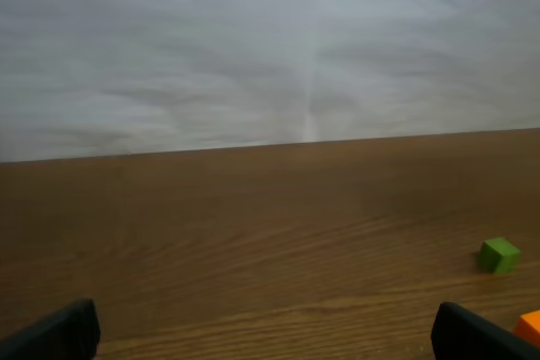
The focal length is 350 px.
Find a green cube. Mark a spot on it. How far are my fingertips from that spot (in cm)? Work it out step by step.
Where the fingertips would meet: pixel (261, 323), depth ≈ 9.6 cm
Green cube: pixel (500, 255), depth ≈ 36.8 cm
Ahead = object depth - fingertip depth = 36.8 - 9.6 = 27.2 cm
Right of the fingertips ≈ 25.6 cm
Down from the fingertips ≈ 2.9 cm
Distance = √(ahead² + right² + down²) = √(27.2² + 25.6² + 2.9²) = 37.5 cm
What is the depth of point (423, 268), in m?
0.380
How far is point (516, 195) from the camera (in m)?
0.531
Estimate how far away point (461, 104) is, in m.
0.733
